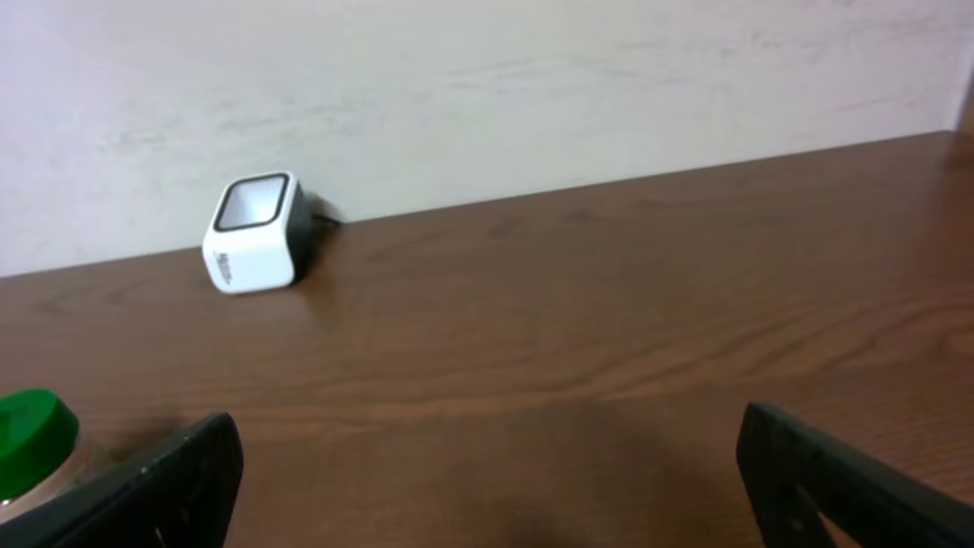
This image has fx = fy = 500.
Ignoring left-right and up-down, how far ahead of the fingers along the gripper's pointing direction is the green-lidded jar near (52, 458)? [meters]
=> Roughly 0.110 m.
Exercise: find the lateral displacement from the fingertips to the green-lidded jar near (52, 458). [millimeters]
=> About 216 mm to the left, I think.
